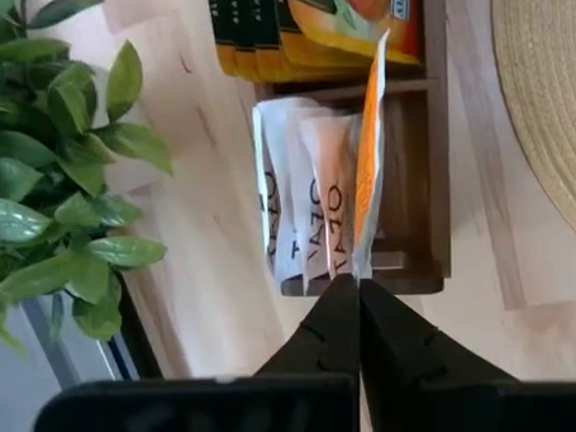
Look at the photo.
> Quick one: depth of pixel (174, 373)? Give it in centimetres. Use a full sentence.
The estimated depth of pixel (174, 373) from the camera is 29.3 cm.
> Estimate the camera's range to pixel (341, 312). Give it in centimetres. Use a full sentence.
The distance from the camera to pixel (341, 312) comes out to 8.1 cm.
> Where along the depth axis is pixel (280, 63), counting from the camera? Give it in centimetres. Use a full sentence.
Pixel (280, 63) appears at a camera distance of 15.3 cm.
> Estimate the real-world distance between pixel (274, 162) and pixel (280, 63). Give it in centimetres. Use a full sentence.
Between pixel (274, 162) and pixel (280, 63), the distance is 3.9 cm.
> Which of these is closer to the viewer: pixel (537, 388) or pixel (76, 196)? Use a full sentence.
Between pixel (537, 388) and pixel (76, 196), the lens is nearest to pixel (537, 388).
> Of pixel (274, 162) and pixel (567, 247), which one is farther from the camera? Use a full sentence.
Seen from the camera, of pixel (567, 247) and pixel (274, 162) the further one is pixel (567, 247).
